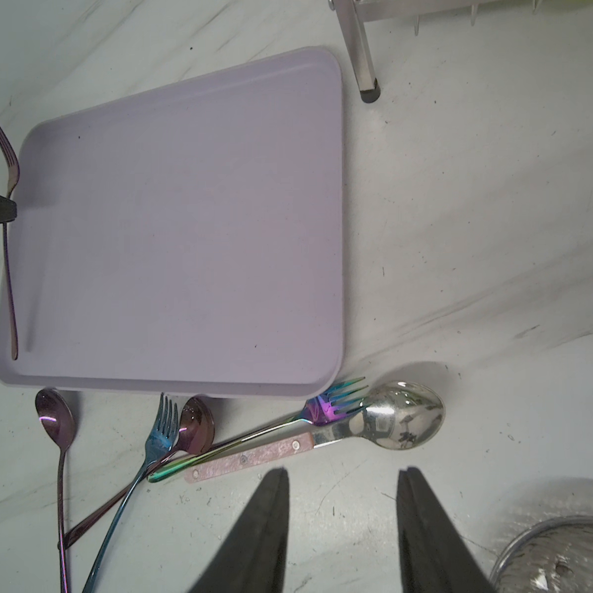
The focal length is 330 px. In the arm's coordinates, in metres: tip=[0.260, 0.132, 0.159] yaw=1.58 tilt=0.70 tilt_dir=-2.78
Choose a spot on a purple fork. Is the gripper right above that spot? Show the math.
Purple fork: pixel (334, 404)
Where the gripper would land: (401, 421)
Gap right in the picture ≈ -0.050 m
Gap up in the picture ≈ 0.005 m
Picture right, in the arm's axes = (cos(yaw), sin(yaw)) = (cos(1.58), sin(1.58)) = (-0.009, 1.000)
Picture up, in the arm's axes = (-sin(yaw), cos(yaw)) = (-1.000, -0.009)
Move = gap right × picture right + gap up × picture up = -0.050 × (-0.009, 1.000) + 0.005 × (-1.000, -0.009) = (-0.005, -0.050) m
Goal = tip + move = (0.260, 0.132) + (-0.005, -0.050) = (0.255, 0.082) m
Distance to move = √((-0.005)² + (-0.050)²) = 0.050 m
Lined up (within 0.02 m)? 0.050 ≥ 0.02, so no
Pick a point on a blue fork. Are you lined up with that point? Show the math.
Blue fork: pixel (160, 441)
Where the gripper would land: (401, 421)
Gap right in the picture ≈ -0.201 m
Gap up in the picture ≈ -0.028 m
Picture right, in the arm's axes = (cos(yaw), sin(yaw)) = (cos(1.58), sin(1.58)) = (-0.009, 1.000)
Picture up, in the arm's axes = (-sin(yaw), cos(yaw)) = (-1.000, -0.009)
Move = gap right × picture right + gap up × picture up = -0.201 × (-0.009, 1.000) + (-0.028) × (-1.000, -0.009) = (0.030, -0.201) m
Goal = tip + move = (0.260, 0.132) + (0.030, -0.201) = (0.290, -0.069) m
Distance to move = √(0.030² + (-0.201)²) = 0.203 m
Lined up (within 0.02 m)? 0.203 ≥ 0.02, so no
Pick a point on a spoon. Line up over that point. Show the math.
Spoon: pixel (55, 412)
Where the gripper would land: (401, 421)
Gap right in the picture ≈ -0.320 m
Gap up in the picture ≈ -0.012 m (as if seen from straight overhead; perspective puts the point's pixel above the landing spot)
Picture right, in the arm's axes = (cos(yaw), sin(yaw)) = (cos(1.58), sin(1.58)) = (-0.009, 1.000)
Picture up, in the arm's axes = (-sin(yaw), cos(yaw)) = (-1.000, -0.009)
Move = gap right × picture right + gap up × picture up = -0.320 × (-0.009, 1.000) + (-0.012) × (-1.000, -0.009) = (0.015, -0.320) m
Goal = tip + move = (0.260, 0.132) + (0.015, -0.320) = (0.275, -0.188) m
Distance to move = √(0.015² + (-0.320)²) = 0.320 m
Lined up already (within 0.02 m)? 0.320 ≥ 0.02, so no
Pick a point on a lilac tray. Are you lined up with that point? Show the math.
Lilac tray: pixel (176, 229)
Where the gripper would land: (401, 421)
Gap right in the picture ≈ -0.205 m
Gap up in the picture ≈ 0.144 m
Picture right, in the arm's axes = (cos(yaw), sin(yaw)) = (cos(1.58), sin(1.58)) = (-0.009, 1.000)
Picture up, in the arm's axes = (-sin(yaw), cos(yaw)) = (-1.000, -0.009)
Move = gap right × picture right + gap up × picture up = -0.205 × (-0.009, 1.000) + 0.144 × (-1.000, -0.009) = (-0.142, -0.206) m
Goal = tip + move = (0.260, 0.132) + (-0.142, -0.206) = (0.118, -0.074) m
Distance to move = √((-0.142)² + (-0.206)²) = 0.250 m
Lined up (within 0.02 m)? 0.250 ≥ 0.02, so no
